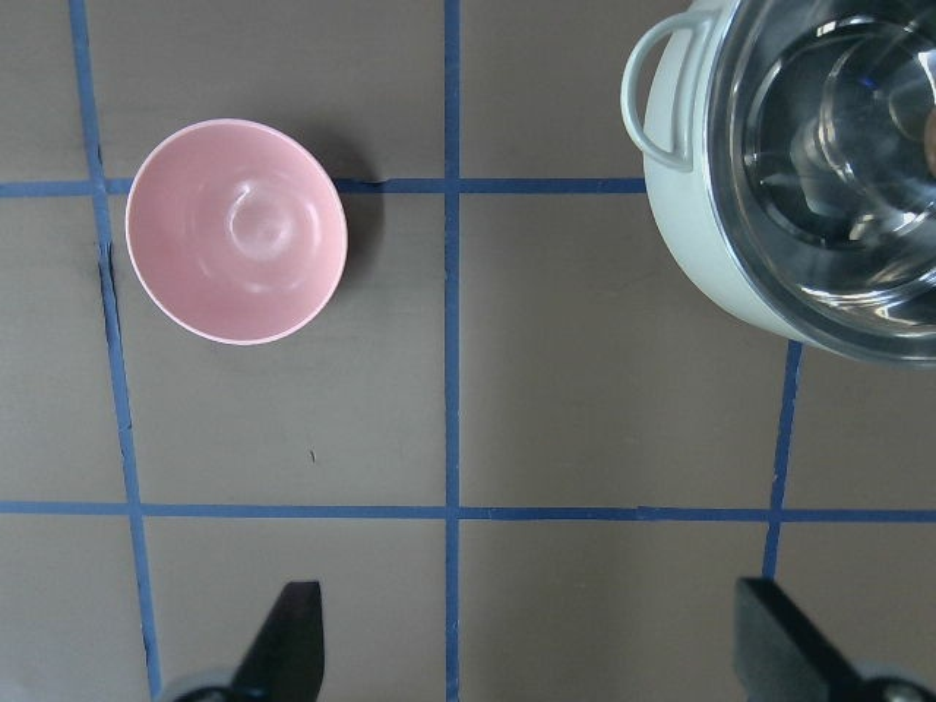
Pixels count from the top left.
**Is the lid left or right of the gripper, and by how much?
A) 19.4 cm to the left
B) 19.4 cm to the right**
B

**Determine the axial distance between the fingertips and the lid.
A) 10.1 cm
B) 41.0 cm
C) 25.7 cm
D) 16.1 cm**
C

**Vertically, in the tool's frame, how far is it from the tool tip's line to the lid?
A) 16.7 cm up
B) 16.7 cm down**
A

